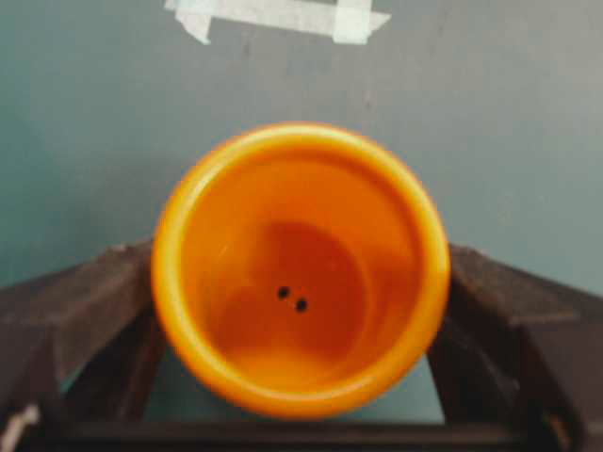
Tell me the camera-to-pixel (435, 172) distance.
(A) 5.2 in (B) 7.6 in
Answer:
B
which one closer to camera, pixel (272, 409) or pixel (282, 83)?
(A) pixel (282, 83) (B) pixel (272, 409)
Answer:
B
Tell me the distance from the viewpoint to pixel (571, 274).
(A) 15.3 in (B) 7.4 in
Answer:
B
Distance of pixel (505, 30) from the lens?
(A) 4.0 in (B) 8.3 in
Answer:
B
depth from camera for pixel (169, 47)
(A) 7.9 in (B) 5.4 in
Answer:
A
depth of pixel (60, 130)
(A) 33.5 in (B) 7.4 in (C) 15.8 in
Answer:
B
